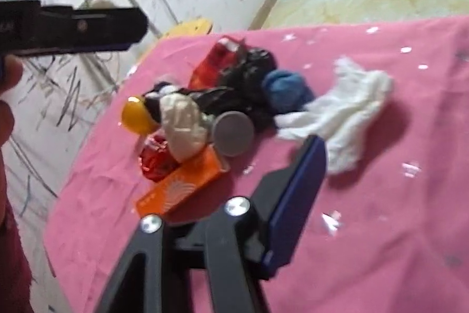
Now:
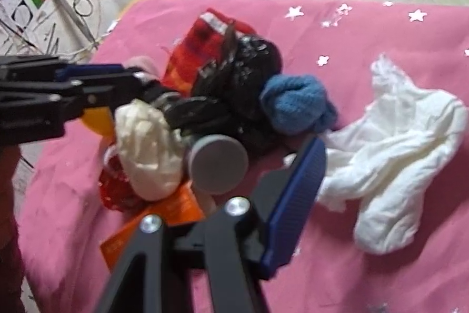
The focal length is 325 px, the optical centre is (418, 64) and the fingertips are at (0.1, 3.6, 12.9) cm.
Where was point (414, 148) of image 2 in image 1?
[356, 104]
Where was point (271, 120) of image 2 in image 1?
[269, 100]
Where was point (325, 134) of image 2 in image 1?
[303, 106]
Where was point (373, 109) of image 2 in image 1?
[334, 87]
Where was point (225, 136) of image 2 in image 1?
[238, 112]
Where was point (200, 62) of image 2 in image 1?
[219, 70]
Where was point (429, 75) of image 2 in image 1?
[377, 67]
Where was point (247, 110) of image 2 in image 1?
[253, 94]
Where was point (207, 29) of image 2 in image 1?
[223, 49]
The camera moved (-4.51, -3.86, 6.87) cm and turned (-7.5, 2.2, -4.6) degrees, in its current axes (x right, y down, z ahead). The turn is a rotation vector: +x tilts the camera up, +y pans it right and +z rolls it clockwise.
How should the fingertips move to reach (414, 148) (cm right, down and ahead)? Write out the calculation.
In image 1: (356, 104)
Lens distortion: small
Corrected for the turn = (356, 104) rotated by (7.5, -2.2, 4.6) degrees = (342, 56)
Shift in y = 56 - 148 = -92 px
Pixels from centre = 56 - 64 = -8 px
Depth = (focal length * move down - pixels from centre * move ahead) / shift = (325 * (-3.86) - (-8) * 6.87) / (-92) = (-1254.5 - (-54.96)) / (-92) = -1199.54 / (-92) = 13.0 cm
Right of the camera ~ -0.1 cm
Down from the camera ~ 3.5 cm
Offset = (right, down, depth) - fingertips = (-0.1, 3.5, 13.0) - (0.1, 3.6, 12.9) = (-0.2, -0.1, 0.1) cm
Between the fingers? yes
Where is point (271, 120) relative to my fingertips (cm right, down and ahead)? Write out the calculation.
In image 1: (269, 100)
Lens distortion: significant, but it mostly cancels in the depth
Corrected for the turn = (269, 100) rotated by (7.5, -2.2, 4.6) degrees = (253, 45)
Shift in y = 45 - 120 = -75 px
Pixels from centre = 45 - 64 = -19 px
Depth = (focal length * move down - pixels from centre * move ahead) / shift = (325 * (-3.86) - (-19) * 6.87) / (-75) = (-1254.5 - (-130.53)) / (-75) = -1123.97 / (-75) = 15.0 cm
Right of the camera ~ -7.3 cm
Down from the camera ~ 2.8 cm
Offset = (right, down, depth) - fingertips = (-7.3, 2.8, 15.0) - (0.1, 3.6, 12.9) = (-7.4, -0.8, 2.1) cm
Between the fingers? no
